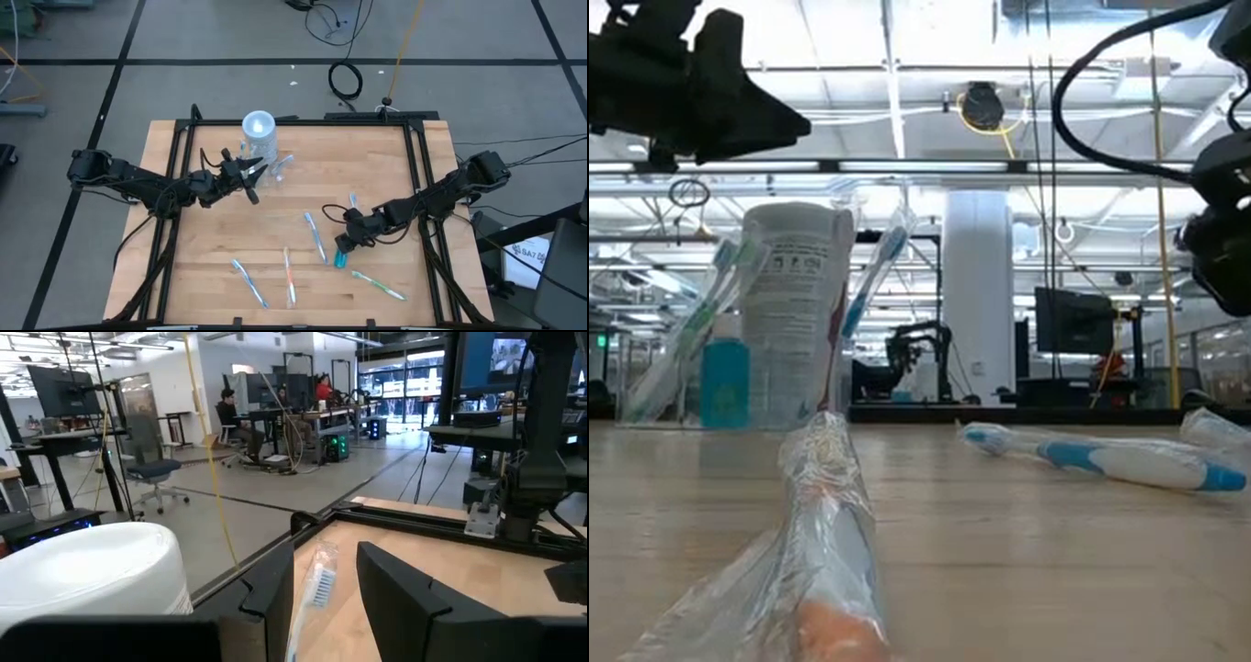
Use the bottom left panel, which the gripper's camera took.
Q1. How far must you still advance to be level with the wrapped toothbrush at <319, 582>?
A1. 3.2 inches

